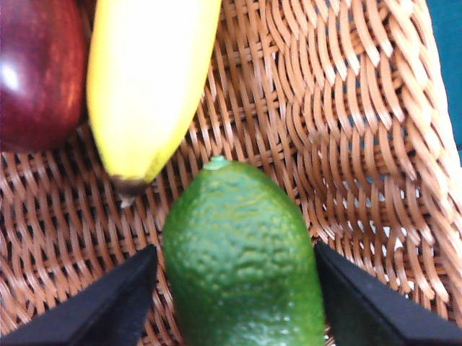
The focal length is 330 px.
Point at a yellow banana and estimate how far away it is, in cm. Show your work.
Location: (144, 80)
Endpoints: (87, 84), (200, 99)
Size in the image = √((200 - 87)² + (99 - 84)²) = 114 px
True size ≈ 3.8 cm
Depth = focal length · true size / size in the image = 330 · 3.8 / 114 = 11.0 cm
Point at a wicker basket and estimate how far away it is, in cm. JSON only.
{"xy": [360, 108], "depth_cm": 12.0}
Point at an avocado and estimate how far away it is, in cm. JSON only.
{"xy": [242, 267], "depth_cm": 10.2}
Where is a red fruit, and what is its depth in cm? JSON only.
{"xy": [36, 73], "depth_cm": 9.9}
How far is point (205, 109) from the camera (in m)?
0.153
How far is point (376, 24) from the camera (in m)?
0.108
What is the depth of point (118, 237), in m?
0.153
